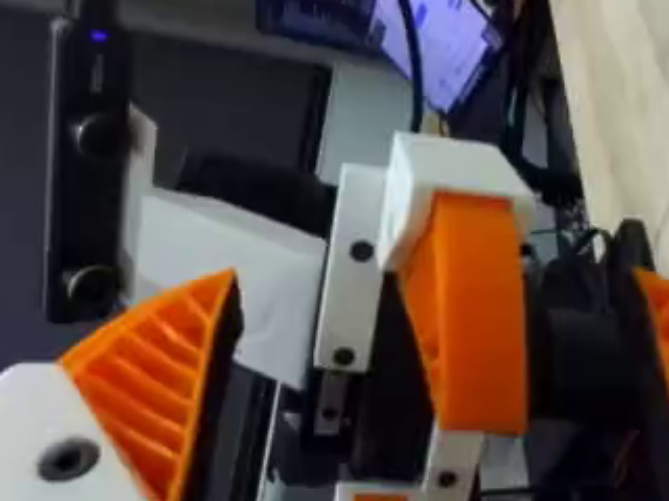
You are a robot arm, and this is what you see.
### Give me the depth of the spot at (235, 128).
1990 millimetres.

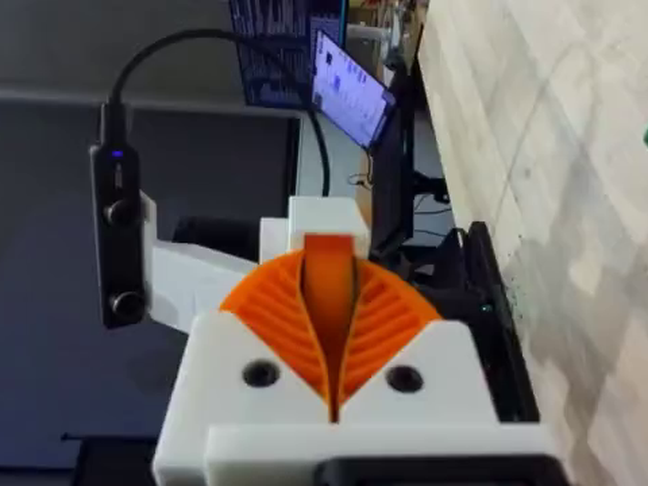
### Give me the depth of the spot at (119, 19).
1804 millimetres.

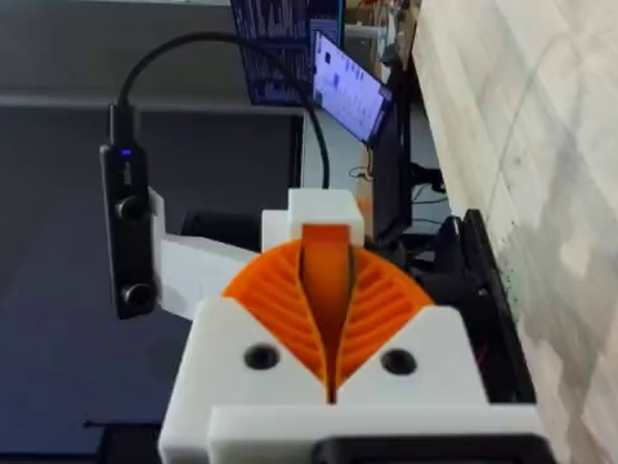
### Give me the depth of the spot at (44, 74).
2011 millimetres.

